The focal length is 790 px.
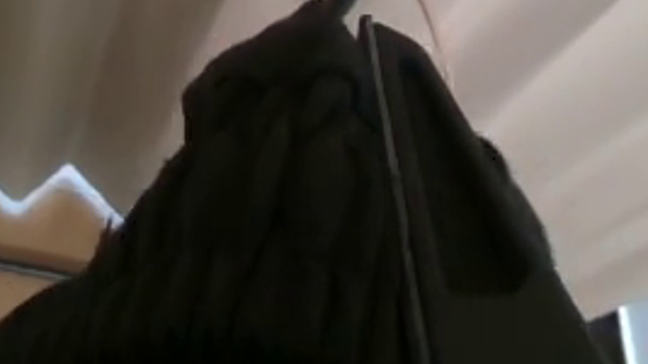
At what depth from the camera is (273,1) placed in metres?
0.811

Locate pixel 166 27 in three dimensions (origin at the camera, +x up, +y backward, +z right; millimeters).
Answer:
(183, -908, -187)

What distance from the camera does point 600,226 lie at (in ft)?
4.353

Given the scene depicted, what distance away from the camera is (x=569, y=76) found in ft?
2.949

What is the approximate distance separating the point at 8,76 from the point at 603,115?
76.1 cm

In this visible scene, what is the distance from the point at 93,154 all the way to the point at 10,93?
0.730 ft

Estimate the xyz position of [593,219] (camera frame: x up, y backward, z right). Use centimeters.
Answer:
(-5.7, -129.9, 43.2)

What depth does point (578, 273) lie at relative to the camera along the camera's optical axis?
1498 millimetres

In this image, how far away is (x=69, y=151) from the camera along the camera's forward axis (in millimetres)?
1232

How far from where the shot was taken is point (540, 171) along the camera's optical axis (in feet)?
3.764

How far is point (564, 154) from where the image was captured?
1.098 metres

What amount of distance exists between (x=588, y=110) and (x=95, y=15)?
2.010ft

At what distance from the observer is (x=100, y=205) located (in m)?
1.320

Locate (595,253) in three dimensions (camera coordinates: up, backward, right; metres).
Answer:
(-0.121, -1.421, 0.474)

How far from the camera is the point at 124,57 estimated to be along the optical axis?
3.268ft
